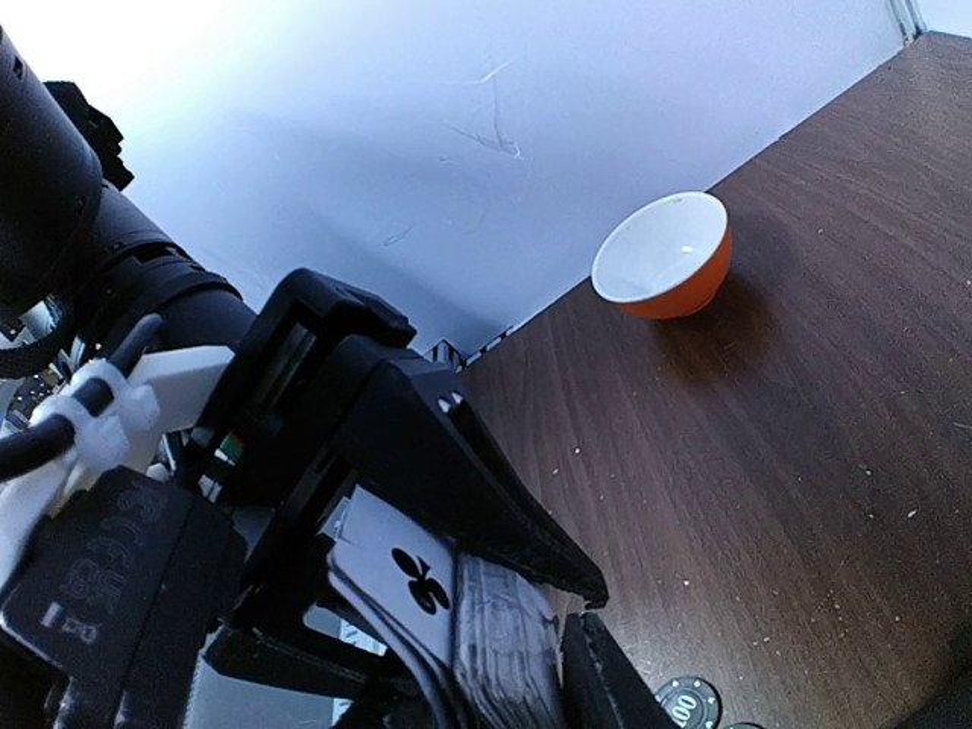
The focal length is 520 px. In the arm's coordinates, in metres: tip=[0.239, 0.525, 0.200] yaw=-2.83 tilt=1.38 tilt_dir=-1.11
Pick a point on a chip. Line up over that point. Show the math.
Chip: pixel (690, 699)
Spot straight below the gripper: (747, 722)
Gap right in the image ≈ -0.026 m
Gap up in the image ≈ 0.022 m
Image right, in the arm's axes = (cos(yaw), sin(yaw)) = (cos(-2.83), sin(-2.83)) = (-0.952, -0.307)
Image up, in the arm's axes = (-sin(yaw), cos(yaw)) = (0.307, -0.952)
Move = gap right × image right + gap up × image up = -0.026 × (-0.952, -0.307) + 0.022 × (0.307, -0.952) = (0.032, -0.013) m
New position = tip + move = (0.239, 0.525) + (0.032, -0.013) = (0.271, 0.512) m
Distance to move = √(0.032² + (-0.013)²) = 0.035 m
Lined up before the move (within 0.02 m)? 0.035 ≥ 0.02, so no
